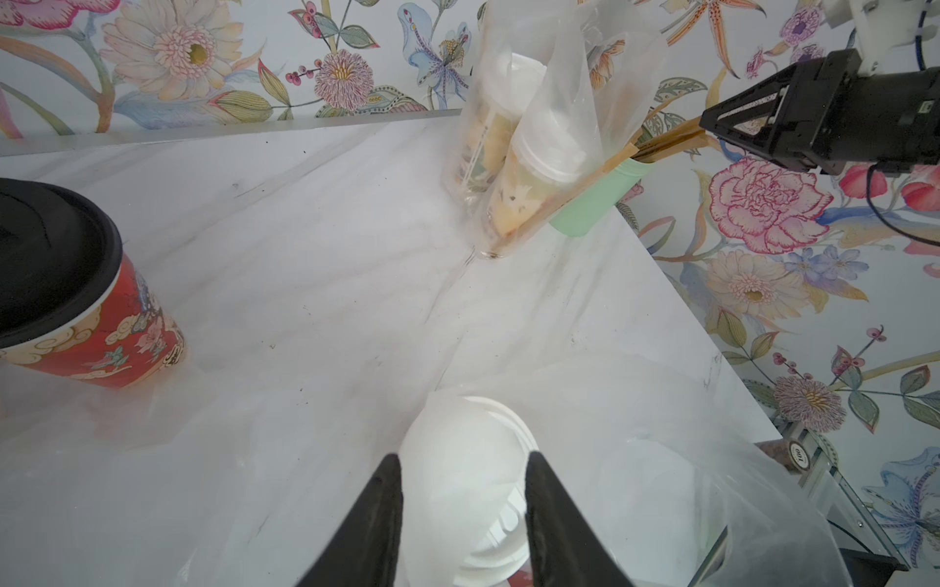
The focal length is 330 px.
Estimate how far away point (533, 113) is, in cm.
30.9
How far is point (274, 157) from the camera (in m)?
0.435
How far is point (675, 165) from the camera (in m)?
0.592
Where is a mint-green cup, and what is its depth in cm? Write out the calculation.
Location: (589, 206)
Edge pixels: (562, 232), (634, 160)
Size in pixels = sqrt((634 - 562)^2 + (232 - 160)^2) = 102 px
Real size ≈ 14.5 cm
Distance from the camera = focal length * real size / size in pixels = 330 * 14.5 / 102 = 46.9 cm
